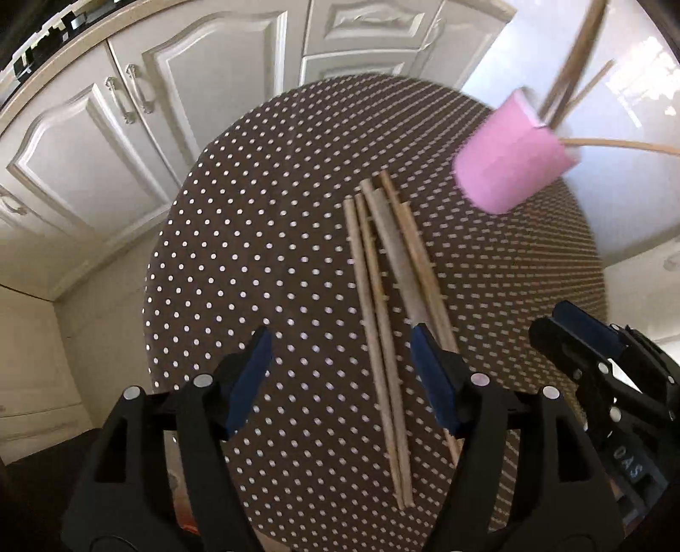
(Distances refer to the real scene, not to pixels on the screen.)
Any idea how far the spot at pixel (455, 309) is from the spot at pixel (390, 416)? 94 mm
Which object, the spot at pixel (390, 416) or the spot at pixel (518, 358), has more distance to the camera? the spot at pixel (518, 358)
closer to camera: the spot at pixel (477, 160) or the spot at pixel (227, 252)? the spot at pixel (227, 252)
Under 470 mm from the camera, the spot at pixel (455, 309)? yep
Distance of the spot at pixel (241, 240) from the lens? 173 mm
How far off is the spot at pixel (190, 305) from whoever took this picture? 155 mm
